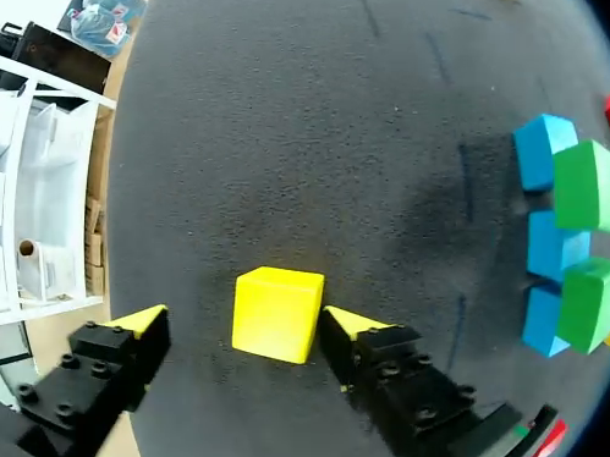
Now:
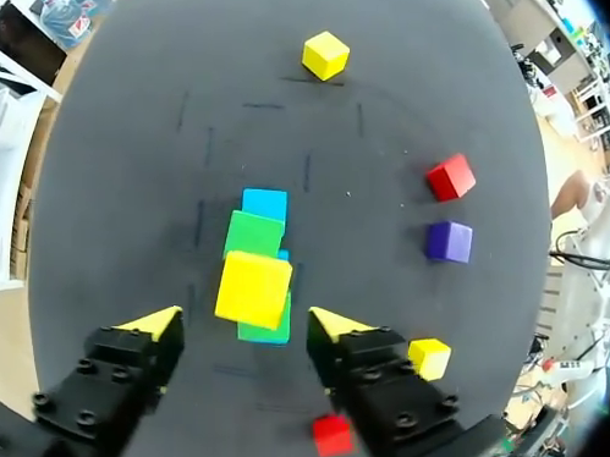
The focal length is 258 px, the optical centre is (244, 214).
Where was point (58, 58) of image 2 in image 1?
[101, 67]
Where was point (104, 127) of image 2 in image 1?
[228, 50]
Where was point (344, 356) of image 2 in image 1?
on the gripper
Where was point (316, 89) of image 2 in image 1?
[503, 5]
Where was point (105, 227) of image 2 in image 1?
[278, 217]
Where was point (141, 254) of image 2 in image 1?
[371, 258]
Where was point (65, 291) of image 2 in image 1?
[190, 346]
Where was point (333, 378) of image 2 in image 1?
on the gripper
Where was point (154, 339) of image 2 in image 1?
on the gripper
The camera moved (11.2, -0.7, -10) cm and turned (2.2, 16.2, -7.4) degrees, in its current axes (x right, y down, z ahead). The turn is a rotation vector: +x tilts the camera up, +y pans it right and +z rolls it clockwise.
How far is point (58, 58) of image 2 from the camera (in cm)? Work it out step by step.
In image 1: (101, 67)
Lens distortion: too large to triangulate
Estimated depth ≈ 106.9 cm
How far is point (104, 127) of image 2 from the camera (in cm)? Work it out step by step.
In image 1: (228, 50)
Lens distortion: too large to triangulate
Estimated depth ≈ 23.1 cm
